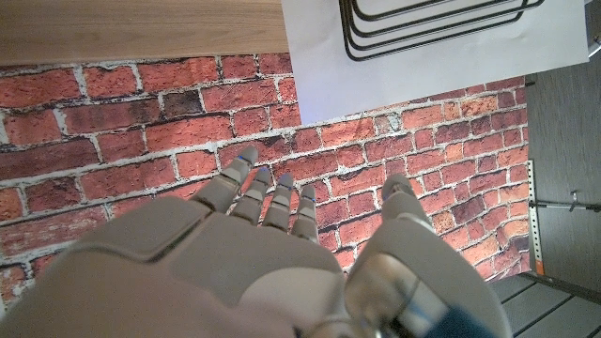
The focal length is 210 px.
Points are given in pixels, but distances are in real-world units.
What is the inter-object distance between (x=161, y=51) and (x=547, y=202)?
2.31 metres

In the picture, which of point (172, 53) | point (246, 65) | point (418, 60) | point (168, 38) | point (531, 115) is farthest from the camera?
point (531, 115)

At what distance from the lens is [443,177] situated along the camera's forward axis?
0.74 m

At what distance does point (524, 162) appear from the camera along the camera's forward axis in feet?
2.73

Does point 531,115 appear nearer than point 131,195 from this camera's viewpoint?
No

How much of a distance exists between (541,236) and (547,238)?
0.03 metres

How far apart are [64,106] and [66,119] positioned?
0.03 metres

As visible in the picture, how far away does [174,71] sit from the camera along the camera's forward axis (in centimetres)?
50.3

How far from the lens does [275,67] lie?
1.849 ft

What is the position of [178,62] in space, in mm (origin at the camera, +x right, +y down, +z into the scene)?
(-301, -253, 505)

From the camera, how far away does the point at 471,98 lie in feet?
2.52

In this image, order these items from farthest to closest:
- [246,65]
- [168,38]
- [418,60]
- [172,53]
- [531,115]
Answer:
[531,115] > [246,65] > [172,53] > [168,38] > [418,60]

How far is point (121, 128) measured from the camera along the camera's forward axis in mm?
476

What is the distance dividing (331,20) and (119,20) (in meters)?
0.39

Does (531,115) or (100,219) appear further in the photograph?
(531,115)

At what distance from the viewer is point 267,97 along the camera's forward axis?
1.836ft

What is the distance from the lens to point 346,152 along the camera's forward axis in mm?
622

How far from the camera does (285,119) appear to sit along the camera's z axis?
0.58m

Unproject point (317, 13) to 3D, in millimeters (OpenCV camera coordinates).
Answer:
(14, -155, 216)

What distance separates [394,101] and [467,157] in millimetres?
756

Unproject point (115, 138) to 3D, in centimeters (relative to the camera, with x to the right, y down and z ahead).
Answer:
(-42.2, -7.9, 47.2)

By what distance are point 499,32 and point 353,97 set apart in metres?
0.14

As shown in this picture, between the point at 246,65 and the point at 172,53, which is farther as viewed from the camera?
the point at 246,65
